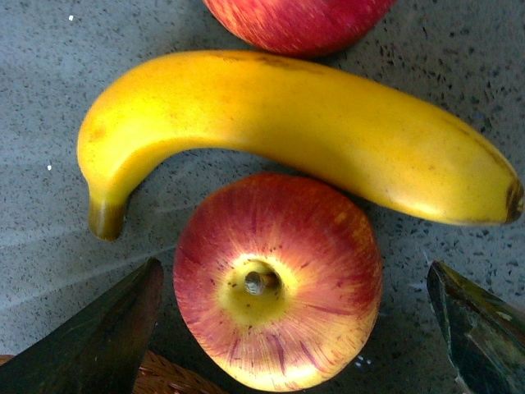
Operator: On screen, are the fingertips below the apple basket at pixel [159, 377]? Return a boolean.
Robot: false
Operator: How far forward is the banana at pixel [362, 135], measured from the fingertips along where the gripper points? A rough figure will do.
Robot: 2 centimetres
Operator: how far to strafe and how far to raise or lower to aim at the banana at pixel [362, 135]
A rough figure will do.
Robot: right by 2 centimetres; up by 4 centimetres
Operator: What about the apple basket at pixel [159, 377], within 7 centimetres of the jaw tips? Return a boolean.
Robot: false
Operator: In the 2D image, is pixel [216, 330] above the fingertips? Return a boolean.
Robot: false
